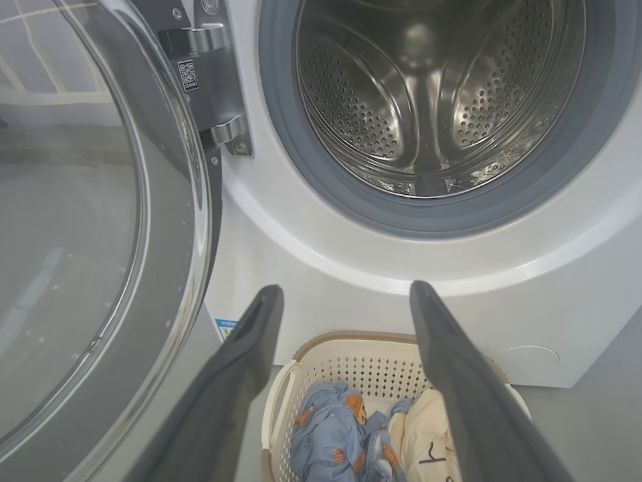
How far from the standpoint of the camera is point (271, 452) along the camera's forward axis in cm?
35.3

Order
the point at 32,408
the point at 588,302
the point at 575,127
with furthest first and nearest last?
1. the point at 588,302
2. the point at 575,127
3. the point at 32,408

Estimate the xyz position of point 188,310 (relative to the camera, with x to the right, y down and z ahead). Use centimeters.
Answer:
(-7.8, 4.1, 20.1)

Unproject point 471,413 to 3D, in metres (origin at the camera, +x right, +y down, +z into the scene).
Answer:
(0.029, 0.034, 0.062)

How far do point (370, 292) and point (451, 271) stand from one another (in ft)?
0.345

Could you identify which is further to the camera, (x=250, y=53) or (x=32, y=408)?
(x=250, y=53)

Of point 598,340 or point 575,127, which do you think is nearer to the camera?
point 575,127

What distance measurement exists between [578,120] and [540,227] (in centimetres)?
11.7

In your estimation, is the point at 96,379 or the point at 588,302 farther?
the point at 588,302

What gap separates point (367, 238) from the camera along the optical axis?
1.281 feet

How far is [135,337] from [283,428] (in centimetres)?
24.3

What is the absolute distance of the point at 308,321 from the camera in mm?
472

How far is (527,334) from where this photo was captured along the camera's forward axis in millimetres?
418

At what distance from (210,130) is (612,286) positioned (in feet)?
1.534

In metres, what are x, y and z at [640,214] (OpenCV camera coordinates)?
(0.321, -0.026, 0.289)

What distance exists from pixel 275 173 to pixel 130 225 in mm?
153

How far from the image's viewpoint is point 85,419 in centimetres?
19.4

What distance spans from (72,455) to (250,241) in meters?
0.253

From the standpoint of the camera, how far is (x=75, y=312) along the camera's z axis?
0.236 meters

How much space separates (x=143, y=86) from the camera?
0.544 ft

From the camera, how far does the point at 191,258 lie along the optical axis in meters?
0.199

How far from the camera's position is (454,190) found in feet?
1.313

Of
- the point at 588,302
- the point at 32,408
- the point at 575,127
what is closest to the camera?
the point at 32,408
